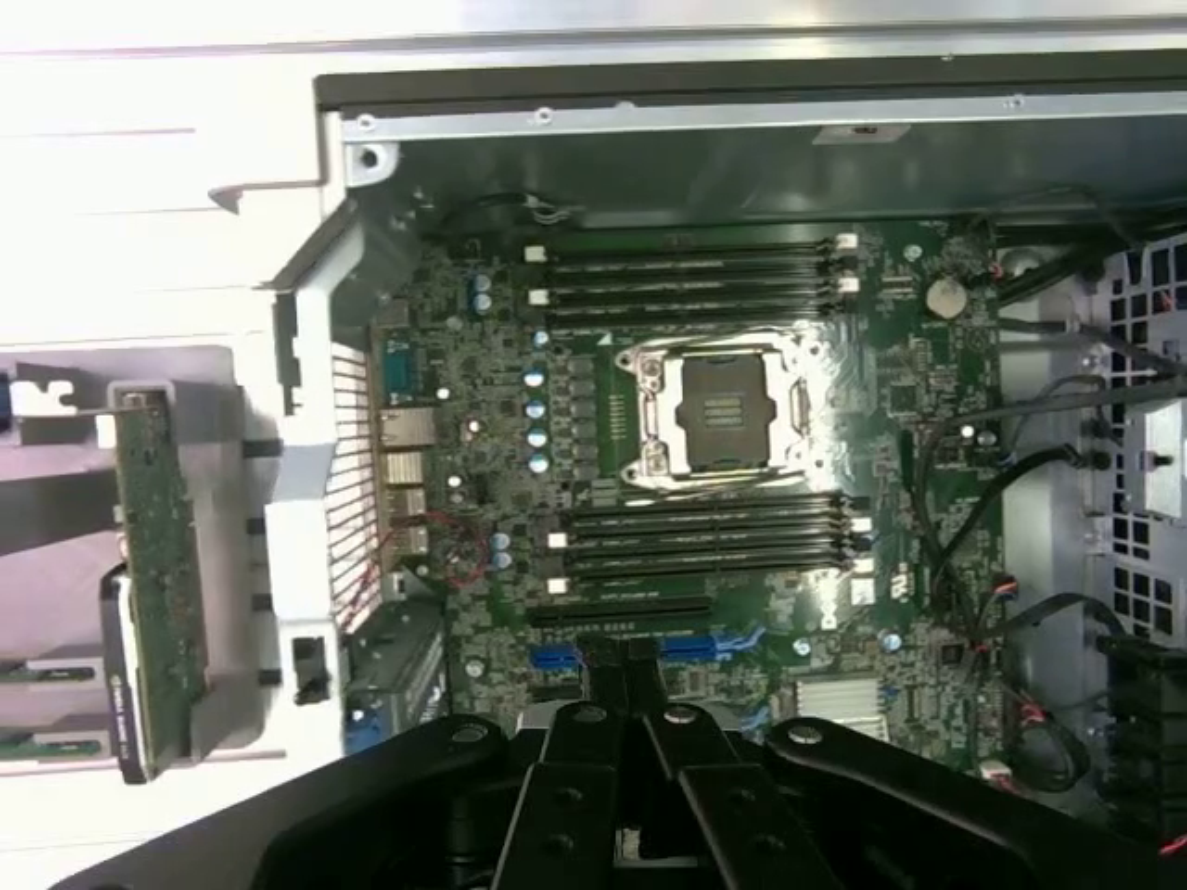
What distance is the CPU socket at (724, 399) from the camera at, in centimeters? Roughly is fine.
The camera is 36 centimeters from the CPU socket at (724, 399).

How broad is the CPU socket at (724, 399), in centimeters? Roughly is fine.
My estimate is 8 centimeters.

